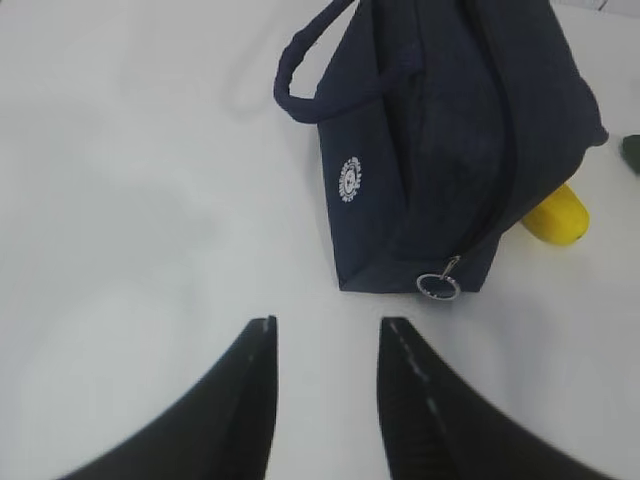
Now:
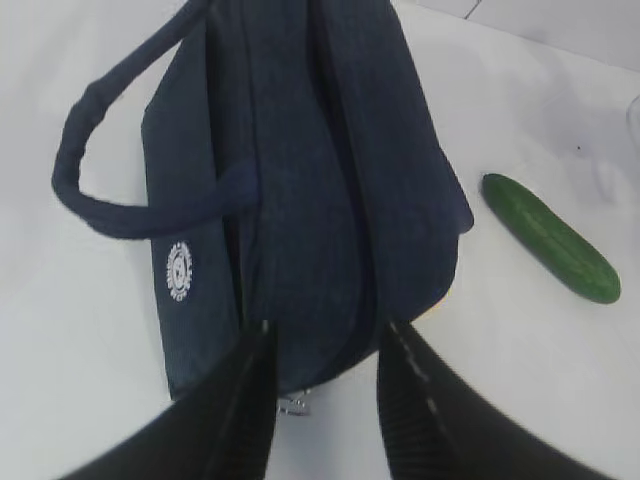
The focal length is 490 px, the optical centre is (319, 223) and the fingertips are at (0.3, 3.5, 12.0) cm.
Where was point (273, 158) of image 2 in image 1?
[433, 44]
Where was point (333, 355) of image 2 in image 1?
[480, 202]
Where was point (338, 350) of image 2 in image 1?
[485, 194]
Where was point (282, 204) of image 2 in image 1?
[441, 73]
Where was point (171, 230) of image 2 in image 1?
[356, 106]
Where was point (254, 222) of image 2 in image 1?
[420, 84]
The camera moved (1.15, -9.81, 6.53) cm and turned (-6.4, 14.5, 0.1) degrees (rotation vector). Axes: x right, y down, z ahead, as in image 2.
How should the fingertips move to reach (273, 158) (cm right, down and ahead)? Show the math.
Match in image 1: (433, 44)
Lens distortion: small
With the camera's turn undone = (433, 44) rotated by (6.4, -14.5, -0.1) degrees = (309, -15)
Shift in y = -15 - 158 = -173 px
Pixels from centre = -15 - 223 = -238 px
Depth = (focal length * move down - pixels from centre * move ahead) / shift = (490 * (-9.81) - (-238) * 6.53) / (-173) = (-4806.9 - (-1554.14)) / (-173) = -3252.76 / (-173) = 18.8 cm
Right of the camera = (x - centre x) * depth / focal length = (273 - 319) * 18.8 / 490 = -1.8 cm
Down from the camera = (y - centre y) * depth / focal length = (158 - 223) * 18.8 / 490 = -2.5 cm
Offset = (right, down, depth) - fingertips = (-1.8, -2.5, 18.8) - (0.3, 3.5, 12.0) = (-2.1, -6.0, 6.8) cm
Between the fingers? no
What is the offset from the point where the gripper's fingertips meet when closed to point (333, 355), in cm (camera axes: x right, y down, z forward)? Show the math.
Match in image 1: (480, 202)
Lens distortion: small
With the camera's turn undone = (480, 202) rotated by (6.4, -14.5, -0.1) degrees = (351, 149)
Shift in y = 149 - 355 = -206 px
Pixels from centre = 149 - 223 = -74 px
Depth = (focal length * move down - pixels from centre * move ahead) / shift = (490 * (-9.81) - (-74) * 6.53) / (-206) = (-4806.9 - (-483.22)) / (-206) = -4323.68 / (-206) = 21.0 cm
Right of the camera = (x - centre x) * depth / focal length = (333 - 319) * 21.0 / 490 = 0.6 cm
Down from the camera = (y - centre y) * depth / focal length = (355 - 223) * 21.0 / 490 = 5.7 cm
Offset = (right, down, depth) - fingertips = (0.6, 5.7, 21.0) - (0.3, 3.5, 12.0) = (0.3, 2.2, 9.0) cm
Between the fingers? no
